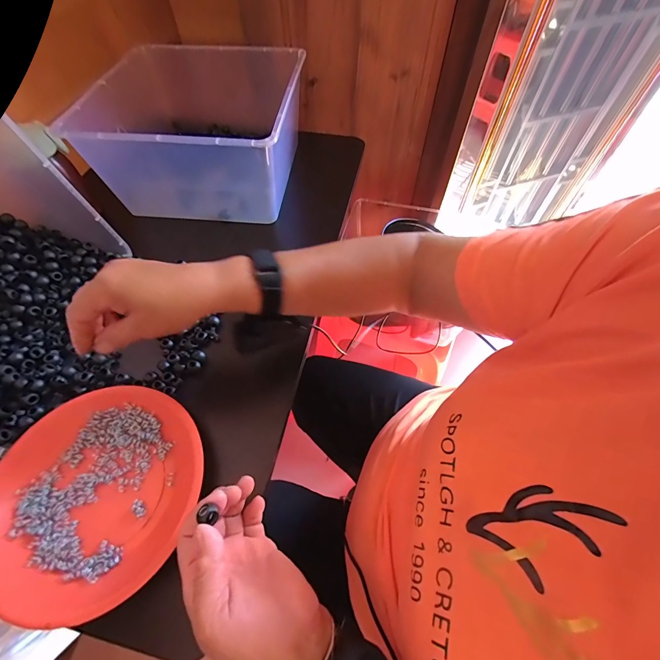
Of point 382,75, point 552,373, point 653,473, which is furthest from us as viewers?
point 382,75

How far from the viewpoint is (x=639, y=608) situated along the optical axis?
0.139 metres

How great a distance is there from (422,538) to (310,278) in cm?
23.2

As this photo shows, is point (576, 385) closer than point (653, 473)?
No

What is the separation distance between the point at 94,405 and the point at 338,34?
0.711 metres

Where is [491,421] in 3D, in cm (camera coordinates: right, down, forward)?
(11.1, 6.3, 22.9)

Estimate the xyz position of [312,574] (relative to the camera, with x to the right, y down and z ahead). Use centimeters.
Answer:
(-2.7, 37.1, 50.5)

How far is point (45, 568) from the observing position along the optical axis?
29.0 cm

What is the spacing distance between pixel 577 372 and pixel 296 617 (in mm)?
246

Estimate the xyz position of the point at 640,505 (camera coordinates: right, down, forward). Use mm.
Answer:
(144, 82, 154)

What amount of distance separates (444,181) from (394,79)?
1.198 feet

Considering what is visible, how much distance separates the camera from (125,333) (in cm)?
28.7

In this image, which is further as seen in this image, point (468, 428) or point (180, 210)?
point (180, 210)

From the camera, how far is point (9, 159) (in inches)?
17.48

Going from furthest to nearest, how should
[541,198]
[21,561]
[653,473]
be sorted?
[541,198] → [21,561] → [653,473]

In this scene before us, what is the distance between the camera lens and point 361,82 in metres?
0.678

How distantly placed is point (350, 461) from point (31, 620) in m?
0.441

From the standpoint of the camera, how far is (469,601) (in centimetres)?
19.2

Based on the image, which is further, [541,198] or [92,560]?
[541,198]

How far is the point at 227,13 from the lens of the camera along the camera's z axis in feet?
2.158

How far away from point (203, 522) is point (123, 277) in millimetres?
200

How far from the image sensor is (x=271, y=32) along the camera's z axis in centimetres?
60.1

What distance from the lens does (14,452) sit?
1.088 feet
